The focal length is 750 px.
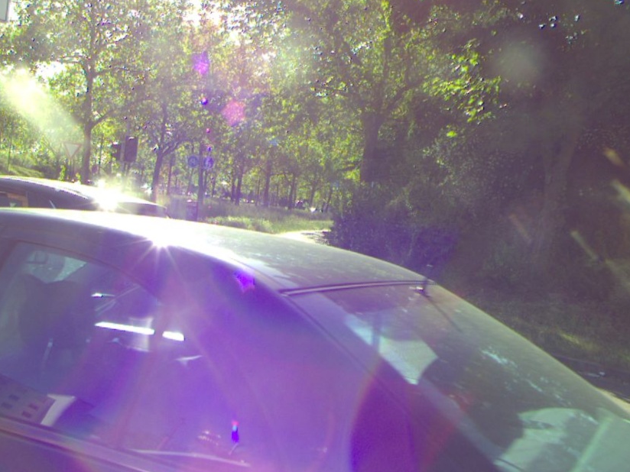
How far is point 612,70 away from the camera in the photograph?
12315 mm

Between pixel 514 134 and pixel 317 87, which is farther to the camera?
pixel 317 87

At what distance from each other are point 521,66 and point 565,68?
0.64 meters

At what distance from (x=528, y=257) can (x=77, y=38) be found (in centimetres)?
2365

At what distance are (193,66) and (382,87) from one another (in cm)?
1035

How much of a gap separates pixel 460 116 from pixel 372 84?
13.2 metres

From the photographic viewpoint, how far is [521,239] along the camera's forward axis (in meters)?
16.5

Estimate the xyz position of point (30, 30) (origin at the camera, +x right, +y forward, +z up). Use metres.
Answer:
(-12.86, 32.40, 8.94)

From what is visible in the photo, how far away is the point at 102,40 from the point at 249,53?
34.1ft

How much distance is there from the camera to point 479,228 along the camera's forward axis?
53.3 ft

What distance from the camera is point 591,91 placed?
12368mm

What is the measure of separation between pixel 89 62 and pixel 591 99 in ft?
79.2

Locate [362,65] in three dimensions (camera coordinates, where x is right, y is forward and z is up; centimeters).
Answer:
(196, 3286, 711)

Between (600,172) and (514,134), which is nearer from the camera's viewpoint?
(514,134)

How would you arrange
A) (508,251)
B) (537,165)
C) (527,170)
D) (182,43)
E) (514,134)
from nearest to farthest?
1. (514,134)
2. (508,251)
3. (537,165)
4. (527,170)
5. (182,43)

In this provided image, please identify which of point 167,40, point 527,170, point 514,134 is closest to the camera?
point 514,134

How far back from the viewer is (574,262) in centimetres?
1521

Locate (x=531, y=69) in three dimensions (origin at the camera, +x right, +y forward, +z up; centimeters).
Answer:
(332, 1228, 252)

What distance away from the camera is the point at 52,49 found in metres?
32.0

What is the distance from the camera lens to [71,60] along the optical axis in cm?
3745

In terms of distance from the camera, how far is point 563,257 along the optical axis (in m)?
15.3

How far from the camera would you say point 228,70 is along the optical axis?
29374 mm

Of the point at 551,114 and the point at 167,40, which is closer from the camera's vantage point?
the point at 551,114
